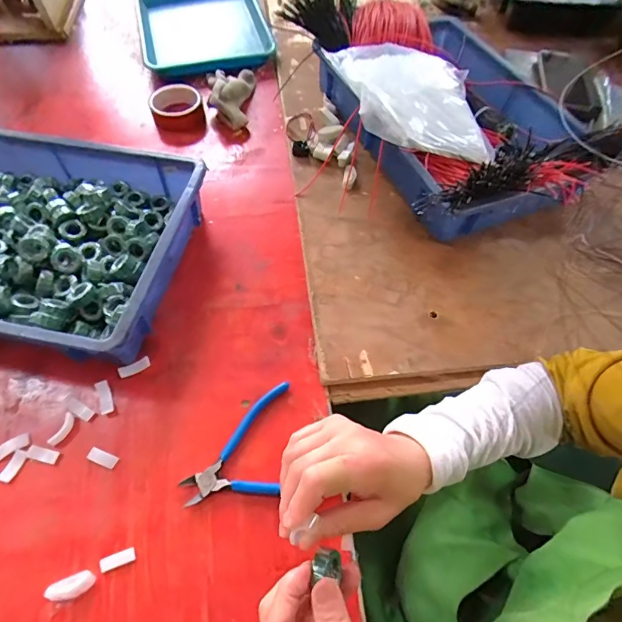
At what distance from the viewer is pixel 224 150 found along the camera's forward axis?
0.68 metres

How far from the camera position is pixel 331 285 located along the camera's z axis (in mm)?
518

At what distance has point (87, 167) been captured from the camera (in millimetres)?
573

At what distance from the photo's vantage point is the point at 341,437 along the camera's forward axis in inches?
11.92

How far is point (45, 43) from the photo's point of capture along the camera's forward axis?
0.83 metres

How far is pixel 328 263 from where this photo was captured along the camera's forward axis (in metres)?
0.54

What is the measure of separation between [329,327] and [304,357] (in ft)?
0.16

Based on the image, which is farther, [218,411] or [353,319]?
[353,319]

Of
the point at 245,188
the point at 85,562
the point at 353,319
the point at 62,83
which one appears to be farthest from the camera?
the point at 62,83

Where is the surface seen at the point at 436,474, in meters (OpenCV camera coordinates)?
(0.101, 0.132, 0.327)

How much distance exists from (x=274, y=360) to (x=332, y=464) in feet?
0.73

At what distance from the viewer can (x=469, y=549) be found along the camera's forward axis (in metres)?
0.41

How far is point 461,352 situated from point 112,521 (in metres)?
0.41

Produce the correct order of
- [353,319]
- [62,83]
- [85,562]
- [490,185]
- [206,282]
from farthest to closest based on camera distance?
[62,83]
[206,282]
[353,319]
[490,185]
[85,562]

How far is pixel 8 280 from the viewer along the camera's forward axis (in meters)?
0.48

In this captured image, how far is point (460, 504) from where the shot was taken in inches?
18.31

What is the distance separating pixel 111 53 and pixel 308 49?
1.274 feet

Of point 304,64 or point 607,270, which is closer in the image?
point 607,270

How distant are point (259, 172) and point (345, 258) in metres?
0.21

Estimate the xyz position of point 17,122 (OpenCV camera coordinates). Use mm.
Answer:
(-508, -327, 701)

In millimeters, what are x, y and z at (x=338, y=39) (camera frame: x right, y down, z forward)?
(45, -440, 658)

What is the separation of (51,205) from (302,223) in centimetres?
32.5
